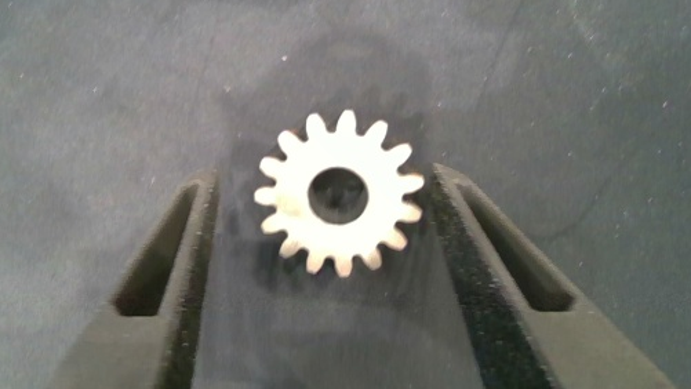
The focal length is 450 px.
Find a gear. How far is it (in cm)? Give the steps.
Position in the image: (345, 151)
Edge pixels: (333, 259), (345, 110)
Size in pixels = sqrt((345 - 333)^2 + (259 - 110)^2) = 149 px
Actual size ≈ 3.9 cm
Depth = focal length * actual size / size in pixels = 450 * 3.9 / 149 = 11.8 cm
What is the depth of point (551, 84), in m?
0.123
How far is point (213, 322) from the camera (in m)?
0.151
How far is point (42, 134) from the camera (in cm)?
14.6
